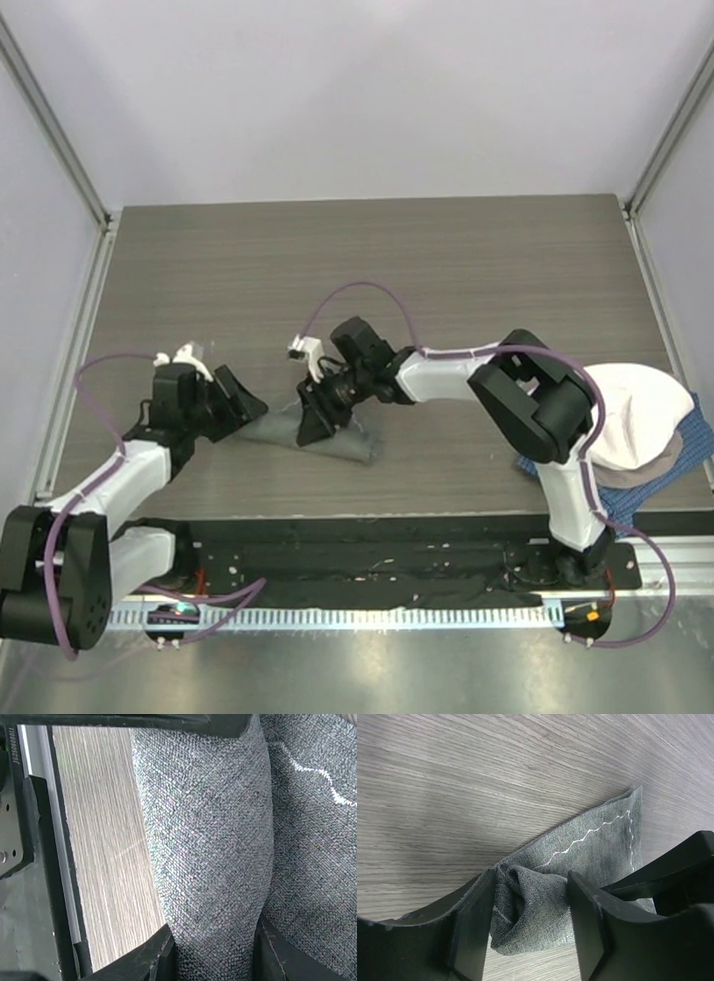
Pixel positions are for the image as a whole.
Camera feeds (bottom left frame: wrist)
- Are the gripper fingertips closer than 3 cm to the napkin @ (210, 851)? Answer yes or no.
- no
